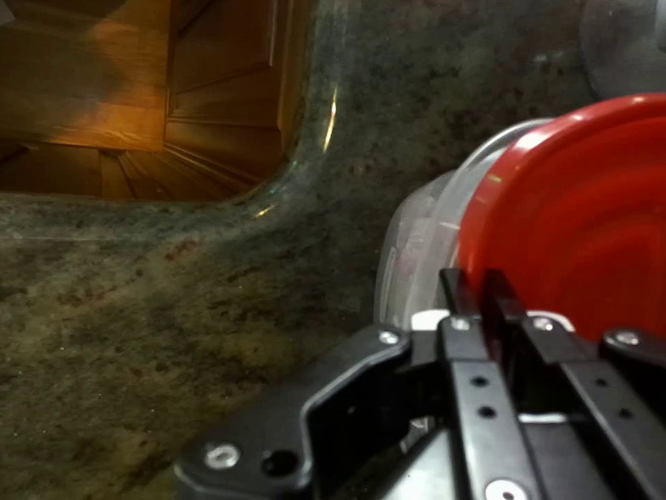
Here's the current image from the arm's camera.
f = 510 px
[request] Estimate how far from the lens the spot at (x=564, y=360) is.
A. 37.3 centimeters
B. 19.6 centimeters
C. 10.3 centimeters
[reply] C. 10.3 centimeters
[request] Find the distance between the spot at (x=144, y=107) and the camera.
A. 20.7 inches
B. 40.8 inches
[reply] B. 40.8 inches
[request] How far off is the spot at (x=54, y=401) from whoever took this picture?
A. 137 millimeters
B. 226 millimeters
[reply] B. 226 millimeters
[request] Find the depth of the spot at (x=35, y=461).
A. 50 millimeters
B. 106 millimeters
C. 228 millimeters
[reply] C. 228 millimeters
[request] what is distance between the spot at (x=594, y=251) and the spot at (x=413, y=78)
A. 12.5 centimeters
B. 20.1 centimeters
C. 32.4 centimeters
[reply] A. 12.5 centimeters
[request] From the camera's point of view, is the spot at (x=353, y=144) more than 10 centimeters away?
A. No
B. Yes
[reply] B. Yes
